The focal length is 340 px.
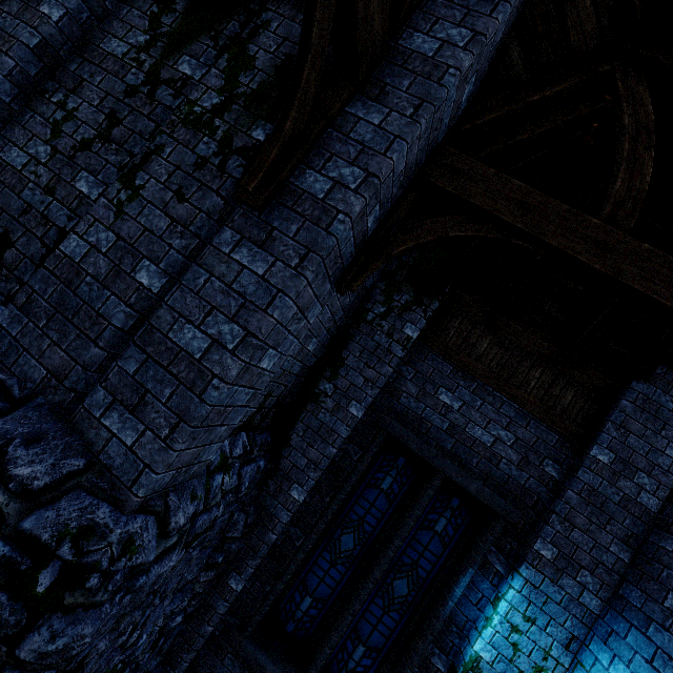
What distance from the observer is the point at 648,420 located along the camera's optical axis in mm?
4613

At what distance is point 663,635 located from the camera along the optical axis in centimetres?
359

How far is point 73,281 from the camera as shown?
8.68ft

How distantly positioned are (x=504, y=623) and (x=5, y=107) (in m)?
8.22

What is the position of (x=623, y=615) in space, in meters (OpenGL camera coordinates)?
(3.48, -3.39, -4.08)

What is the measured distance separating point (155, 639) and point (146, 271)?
466cm

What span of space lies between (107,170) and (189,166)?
1.10 m

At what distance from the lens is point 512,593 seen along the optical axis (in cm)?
439

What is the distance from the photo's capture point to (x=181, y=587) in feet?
13.1

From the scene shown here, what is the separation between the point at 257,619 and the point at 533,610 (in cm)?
374

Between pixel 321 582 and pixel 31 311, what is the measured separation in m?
5.26

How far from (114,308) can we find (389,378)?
394 cm

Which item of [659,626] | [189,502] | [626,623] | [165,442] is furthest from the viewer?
[626,623]

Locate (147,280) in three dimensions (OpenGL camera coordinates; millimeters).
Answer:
(-1441, 429, -2568)

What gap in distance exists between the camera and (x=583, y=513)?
176 inches

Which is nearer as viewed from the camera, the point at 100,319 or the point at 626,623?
the point at 100,319

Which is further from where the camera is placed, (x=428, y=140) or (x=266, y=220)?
(x=428, y=140)

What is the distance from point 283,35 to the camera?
115 inches

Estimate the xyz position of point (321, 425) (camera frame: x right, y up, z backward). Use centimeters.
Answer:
(-23, -135, -512)

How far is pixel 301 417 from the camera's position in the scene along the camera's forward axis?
17.0 feet

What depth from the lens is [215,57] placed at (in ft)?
11.0

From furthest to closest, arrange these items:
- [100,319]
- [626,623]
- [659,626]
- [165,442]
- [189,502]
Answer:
[626,623] → [659,626] → [189,502] → [100,319] → [165,442]

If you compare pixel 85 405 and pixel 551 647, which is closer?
pixel 85 405
